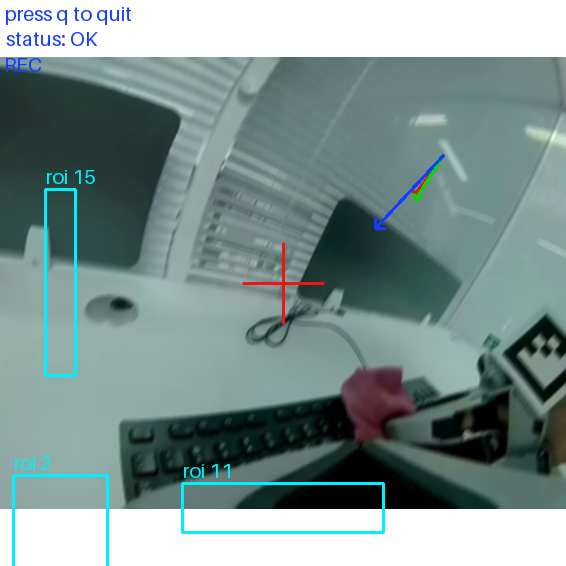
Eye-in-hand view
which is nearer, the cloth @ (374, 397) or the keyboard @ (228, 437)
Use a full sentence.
The cloth @ (374, 397) and the keyboard @ (228, 437) differ in depth, and the closer of them is the keyboard.

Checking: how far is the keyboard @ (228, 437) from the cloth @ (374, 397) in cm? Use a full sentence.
In the real scene, the keyboard @ (228, 437) and the cloth @ (374, 397) are separated by 14.2 centimeters, point to point.

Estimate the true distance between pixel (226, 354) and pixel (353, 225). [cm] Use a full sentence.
A straight line from pixel (226, 354) to pixel (353, 225) would be 37.2 centimeters long.

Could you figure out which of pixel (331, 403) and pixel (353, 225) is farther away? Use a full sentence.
In terms of distance to the camera, between pixel (331, 403) and pixel (353, 225) the larger belongs to pixel (353, 225).

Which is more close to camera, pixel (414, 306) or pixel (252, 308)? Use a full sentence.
Of pixel (252, 308) and pixel (414, 306), the one nearer the lens is pixel (252, 308).

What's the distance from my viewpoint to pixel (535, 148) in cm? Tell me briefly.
The distance from the camera to pixel (535, 148) is 69.2 centimeters.

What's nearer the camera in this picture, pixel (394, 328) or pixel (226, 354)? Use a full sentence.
Between pixel (394, 328) and pixel (226, 354), the one more in the foreground is pixel (226, 354).

